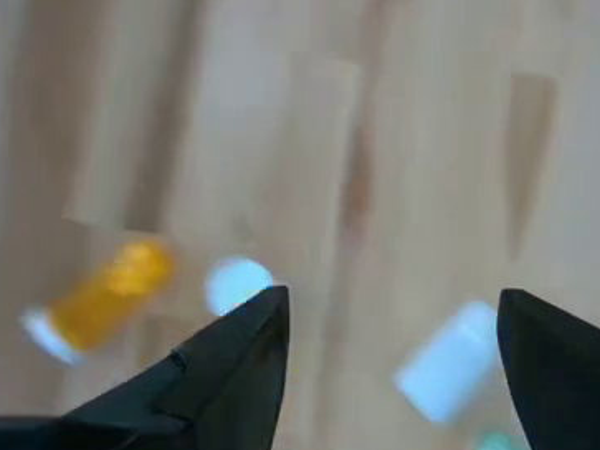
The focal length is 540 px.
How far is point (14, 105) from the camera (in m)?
0.262
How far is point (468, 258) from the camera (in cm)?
31.4
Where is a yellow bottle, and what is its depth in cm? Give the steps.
Location: (75, 325)
Opposite edges: (90, 278), (121, 325)
Size in pixels = √((121 - 90)² + (325 - 278)²) = 56 px
Physical size ≈ 2.7 cm
Distance = focal length · physical size / size in pixels = 540 · 2.7 / 56 = 26.0 cm
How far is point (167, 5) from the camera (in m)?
0.284
